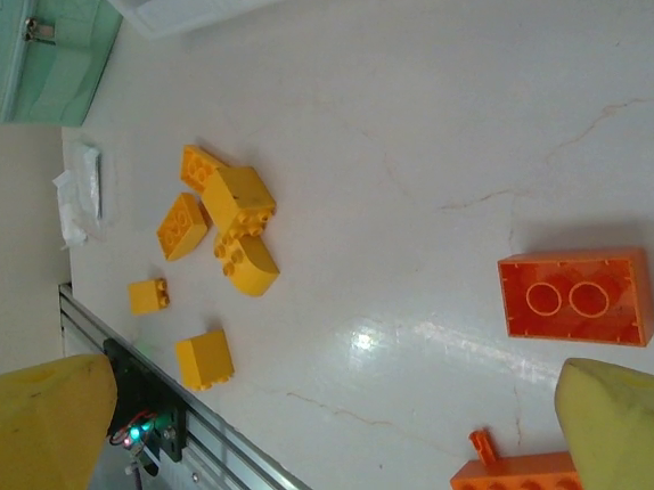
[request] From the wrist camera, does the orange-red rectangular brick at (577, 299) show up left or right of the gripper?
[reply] right
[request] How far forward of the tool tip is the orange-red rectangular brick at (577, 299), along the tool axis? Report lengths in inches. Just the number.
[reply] 2.6
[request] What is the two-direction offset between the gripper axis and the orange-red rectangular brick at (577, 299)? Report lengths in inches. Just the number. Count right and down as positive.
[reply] [3.6, 1.1]
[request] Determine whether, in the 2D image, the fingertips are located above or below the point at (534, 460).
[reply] above
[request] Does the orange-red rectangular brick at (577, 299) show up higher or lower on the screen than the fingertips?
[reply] higher
